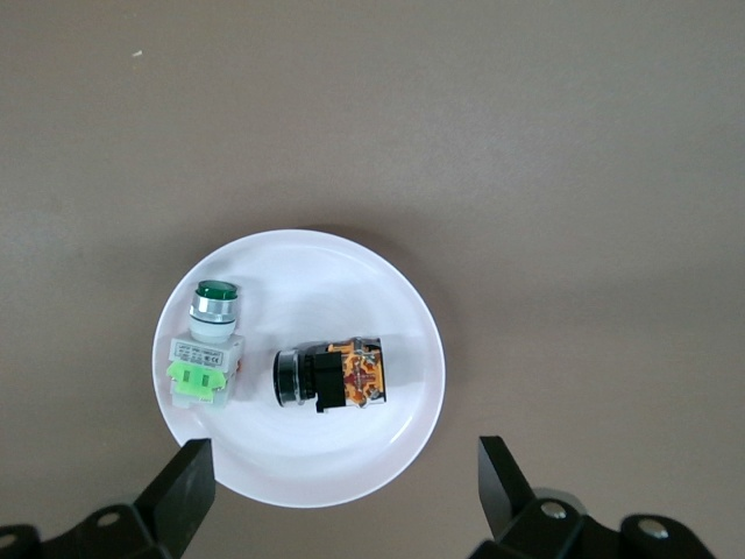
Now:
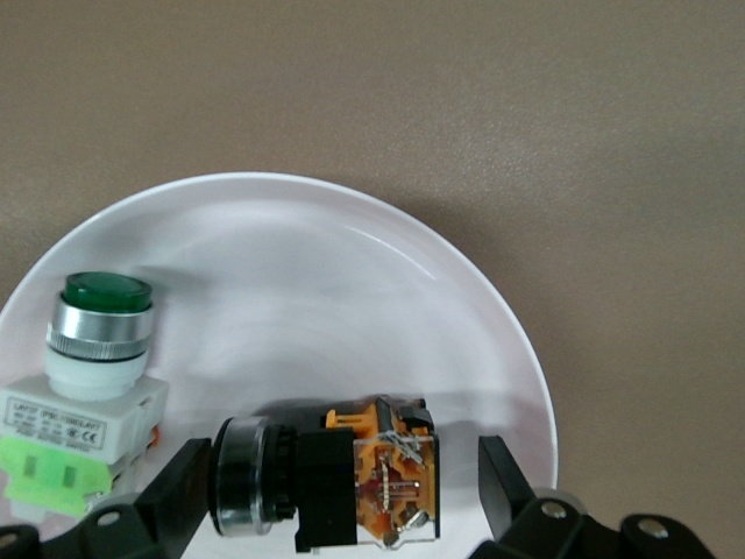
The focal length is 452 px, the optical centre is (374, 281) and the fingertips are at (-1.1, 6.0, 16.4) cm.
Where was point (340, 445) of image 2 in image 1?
[335, 358]
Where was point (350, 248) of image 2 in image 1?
[337, 262]
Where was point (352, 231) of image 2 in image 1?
[337, 254]
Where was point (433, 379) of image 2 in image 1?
[383, 327]
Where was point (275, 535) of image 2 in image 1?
[307, 405]
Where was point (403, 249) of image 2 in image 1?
[364, 262]
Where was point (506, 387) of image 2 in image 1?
[420, 332]
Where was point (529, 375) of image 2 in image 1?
[429, 325]
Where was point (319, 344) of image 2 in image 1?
[322, 311]
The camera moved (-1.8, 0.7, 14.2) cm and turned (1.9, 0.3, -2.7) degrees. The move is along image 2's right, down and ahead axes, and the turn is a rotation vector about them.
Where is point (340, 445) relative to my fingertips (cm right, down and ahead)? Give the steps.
Same point in image 1: (335, 358)
Lens distortion: small
Without the rotation = (335, 358) rotated by (-1.9, -0.3, 2.7) degrees = (328, 372)
Disparity in y = 372 - 445 = -73 px
Pixels from centre = 372 - 281 = 91 px
Depth = (focal length * move down - pixels from centre * move ahead) / disparity = (452 * 0.7 - 91 * 14.2) / (-73) = (316.4 - 1292.2) / (-73) = -975.8 / (-73) = 13.4 cm
Right of the camera = (x - centre x) * depth / focal length = (340 - 374) * 13.4 / 452 = -1.0 cm
Down from the camera = (y - centre y) * depth / focal length = (445 - 281) * 13.4 / 452 = 4.9 cm
Offset = (right, down, depth) - fingertips = (-1.0, 4.9, 13.4) - (-1.1, 6.0, 16.4) = (0.1, -1.1, -3.0) cm
Would the fingertips close on that exact spot? maybe
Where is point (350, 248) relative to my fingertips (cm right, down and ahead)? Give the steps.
Same point in image 1: (337, 262)
Lens distortion: small
Without the rotation = (337, 262) rotated by (-1.9, -0.3, 2.7) degrees = (335, 275)
Disparity in y = 275 - 248 = 27 px
Pixels from centre = 275 - 281 = -6 px
Depth = (focal length * move down - pixels from centre * move ahead) / disparity = (452 * 0.7 - (-6) * 14.2) / 27 = (316.4 - (-85.2)) / 27 = 401.6 / 27 = 14.9 cm
Right of the camera = (x - centre x) * depth / focal length = (350 - 374) * 14.9 / 452 = -0.8 cm
Down from the camera = (y - centre y) * depth / focal length = (248 - 281) * 14.9 / 452 = -1.1 cm
Offset = (right, down, depth) - fingertips = (-0.8, -1.1, 14.9) - (-1.1, 6.0, 16.4) = (0.3, -7.1, -1.5) cm
Would the fingertips close on that exact spot? no
